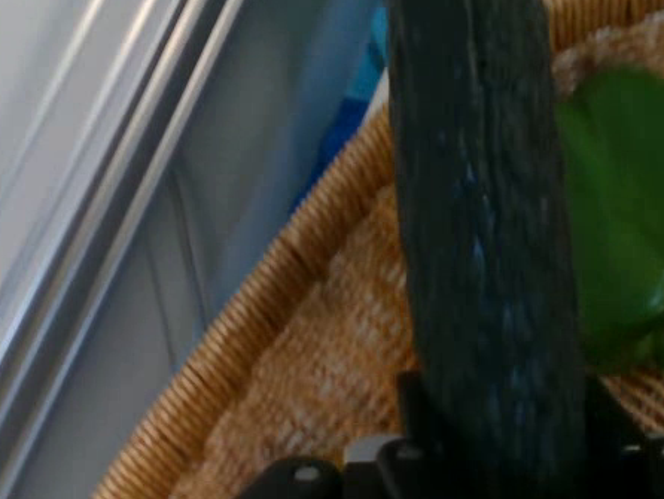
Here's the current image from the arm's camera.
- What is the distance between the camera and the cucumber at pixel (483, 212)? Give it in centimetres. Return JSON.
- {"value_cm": 14}
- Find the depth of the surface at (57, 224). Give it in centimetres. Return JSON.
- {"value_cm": 44}
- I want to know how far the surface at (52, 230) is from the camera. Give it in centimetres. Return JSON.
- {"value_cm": 44}
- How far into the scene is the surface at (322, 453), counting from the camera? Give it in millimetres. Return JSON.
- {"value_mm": 292}
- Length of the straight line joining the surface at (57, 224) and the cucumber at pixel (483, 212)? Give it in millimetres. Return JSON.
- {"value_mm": 335}
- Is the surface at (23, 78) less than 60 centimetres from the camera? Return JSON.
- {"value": true}
